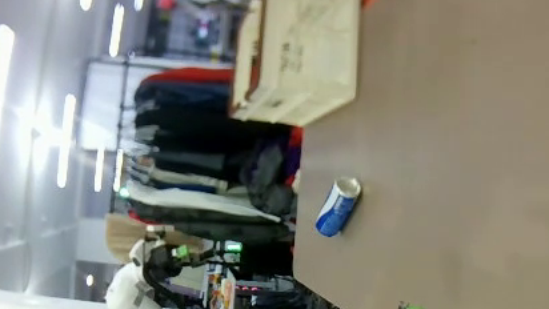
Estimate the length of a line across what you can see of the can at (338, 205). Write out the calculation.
True size ≈ 11.7 cm
Edge pixels: (324, 235), (352, 179)
Size in pixels = √((352 − 324)² + (235 − 179)²) = 63 px
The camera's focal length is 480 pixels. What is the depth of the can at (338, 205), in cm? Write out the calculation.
Depth = focal length × true size ÷ size in pixels = 480 × 11.7 ÷ 63 = 89.1 cm
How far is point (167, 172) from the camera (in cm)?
206.7
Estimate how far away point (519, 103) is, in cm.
44.5
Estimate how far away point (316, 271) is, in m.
1.040
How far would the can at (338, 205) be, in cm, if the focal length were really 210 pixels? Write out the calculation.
Depth = focal length × true size ÷ size in pixels = 210 × 11.7 ÷ 63 = 39.0 cm
